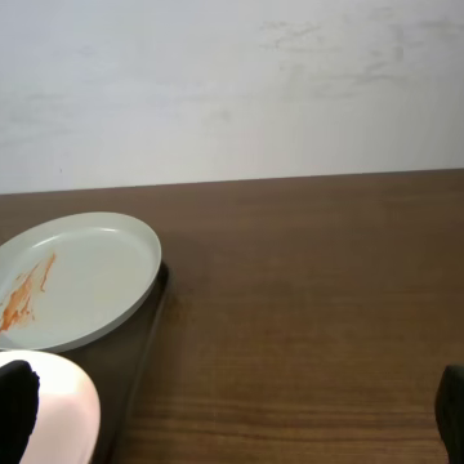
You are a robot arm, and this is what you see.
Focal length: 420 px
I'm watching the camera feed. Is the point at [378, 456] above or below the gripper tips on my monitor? below
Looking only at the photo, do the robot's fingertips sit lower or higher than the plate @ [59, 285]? lower
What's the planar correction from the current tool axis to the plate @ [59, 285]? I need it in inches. left by 6.8 inches; down by 5.8 inches
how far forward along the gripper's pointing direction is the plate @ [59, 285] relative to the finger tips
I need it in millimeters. about 277 millimeters
